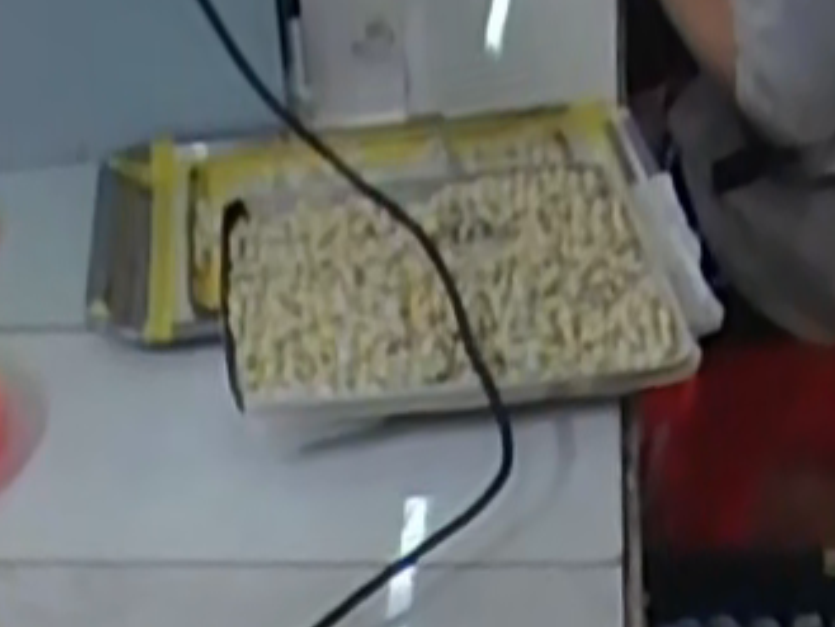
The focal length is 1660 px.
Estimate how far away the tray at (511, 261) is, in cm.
94.0
